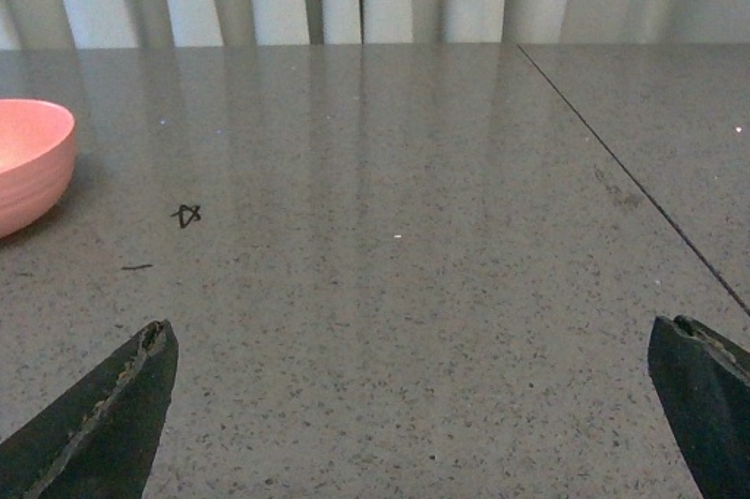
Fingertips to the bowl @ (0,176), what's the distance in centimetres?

About 28.2 cm

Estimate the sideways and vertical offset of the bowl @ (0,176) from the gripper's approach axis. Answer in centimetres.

19.1 cm left; 7.1 cm down

